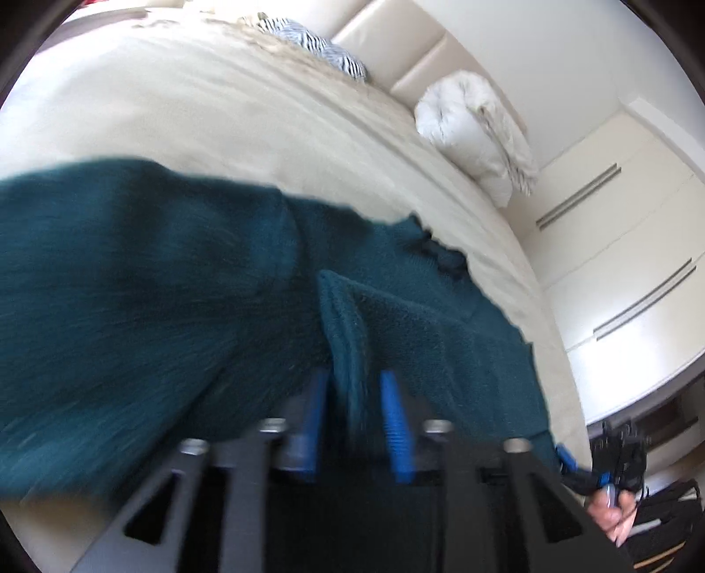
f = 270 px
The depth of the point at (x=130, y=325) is 7.3 cm.
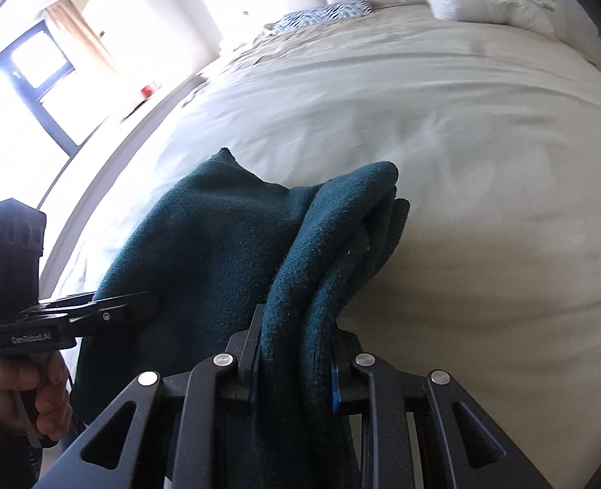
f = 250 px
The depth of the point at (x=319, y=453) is 6.7 cm.
